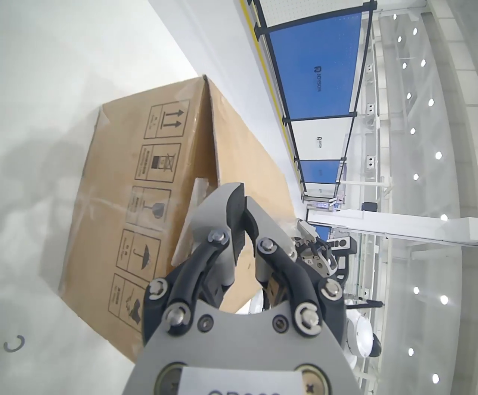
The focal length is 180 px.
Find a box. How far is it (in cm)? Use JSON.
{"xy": [157, 140], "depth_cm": 15.5}
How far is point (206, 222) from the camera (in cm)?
9.9
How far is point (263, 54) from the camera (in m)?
2.102
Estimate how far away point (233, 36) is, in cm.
152.8
